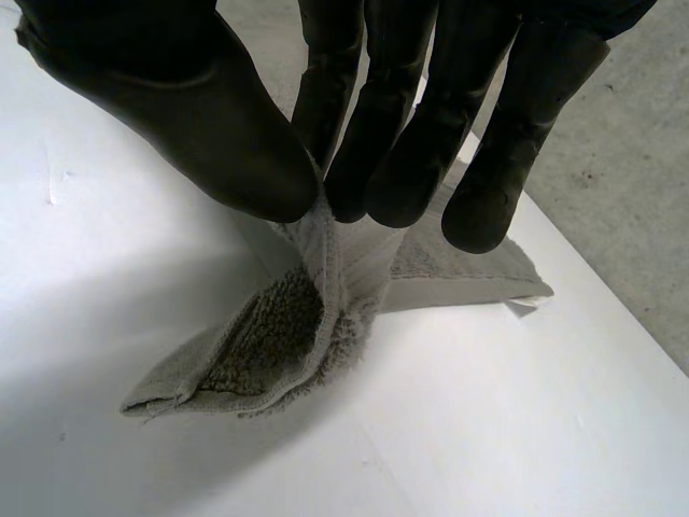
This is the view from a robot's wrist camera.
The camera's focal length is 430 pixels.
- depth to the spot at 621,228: 0.573 m
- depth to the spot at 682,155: 0.521 m
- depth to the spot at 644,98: 0.536 m
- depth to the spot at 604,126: 0.566 m
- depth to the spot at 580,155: 0.589 m
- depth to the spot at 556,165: 0.611 m
